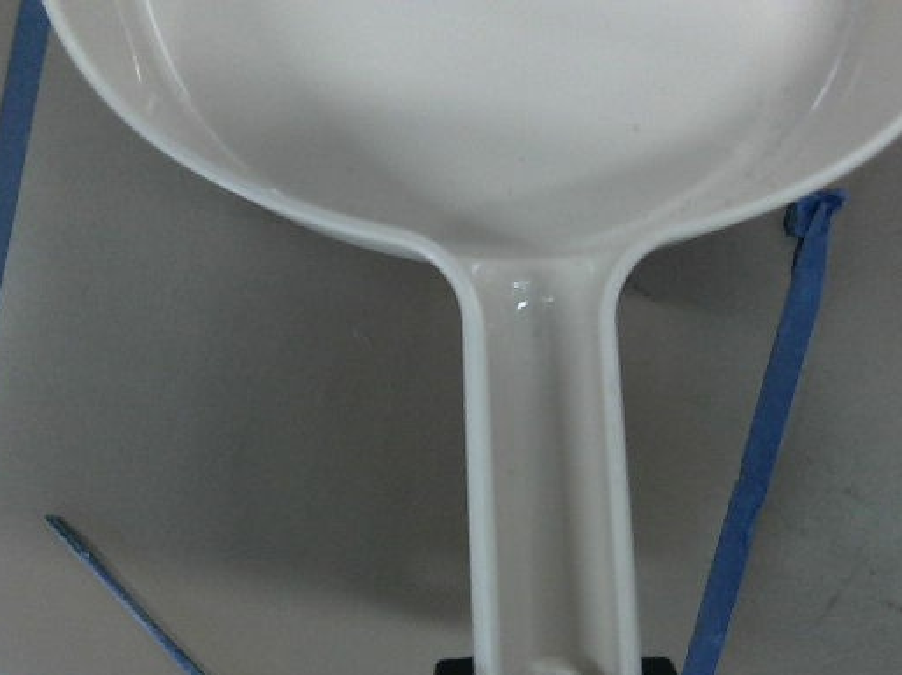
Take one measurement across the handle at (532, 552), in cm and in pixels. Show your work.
Actual span: about 2.8 cm
Endpoints: (473, 554), (631, 549)
Span in the image = sqrt((631 - 473)^2 + (554 - 549)^2) = 158 px
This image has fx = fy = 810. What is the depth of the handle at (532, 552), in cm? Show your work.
Distance from the camera = focal length * actual span / span in the image = 810 * 2.8 / 158 = 14.4 cm
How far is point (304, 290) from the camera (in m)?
0.243
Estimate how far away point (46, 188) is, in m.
0.241
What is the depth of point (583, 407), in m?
0.156
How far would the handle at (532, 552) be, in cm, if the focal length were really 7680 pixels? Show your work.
Distance from the camera = focal length * actual span / span in the image = 7680 * 2.8 / 158 = 136.1 cm
